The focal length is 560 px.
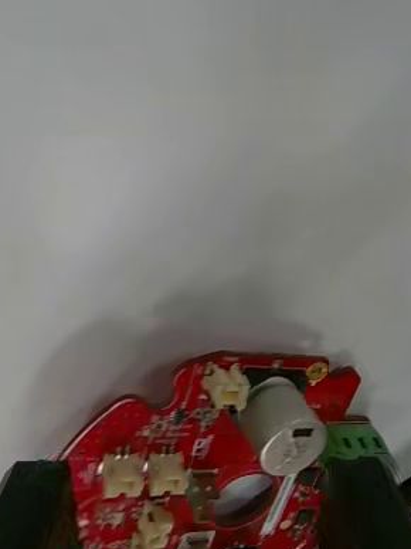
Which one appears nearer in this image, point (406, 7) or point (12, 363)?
point (406, 7)

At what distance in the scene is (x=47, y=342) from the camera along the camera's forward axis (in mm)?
130

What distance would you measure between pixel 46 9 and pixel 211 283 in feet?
0.222

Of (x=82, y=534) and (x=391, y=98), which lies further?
(x=82, y=534)

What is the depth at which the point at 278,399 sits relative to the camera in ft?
0.411

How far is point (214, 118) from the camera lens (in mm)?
112

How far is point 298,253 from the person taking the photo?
0.130m

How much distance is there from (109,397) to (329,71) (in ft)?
0.301

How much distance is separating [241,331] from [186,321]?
0.046 ft

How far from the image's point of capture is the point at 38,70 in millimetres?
103

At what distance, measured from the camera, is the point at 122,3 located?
100 millimetres

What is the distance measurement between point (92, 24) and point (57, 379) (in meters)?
0.081

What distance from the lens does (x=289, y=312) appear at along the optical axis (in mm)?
137

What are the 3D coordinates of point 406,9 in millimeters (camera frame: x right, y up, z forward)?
(41, 54, 108)

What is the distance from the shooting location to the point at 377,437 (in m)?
0.152

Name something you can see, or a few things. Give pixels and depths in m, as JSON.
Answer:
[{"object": "board", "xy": [210, 497], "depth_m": 0.146}]

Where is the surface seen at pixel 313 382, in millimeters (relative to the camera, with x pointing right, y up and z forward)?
(27, -26, 141)

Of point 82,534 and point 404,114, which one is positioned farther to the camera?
point 82,534
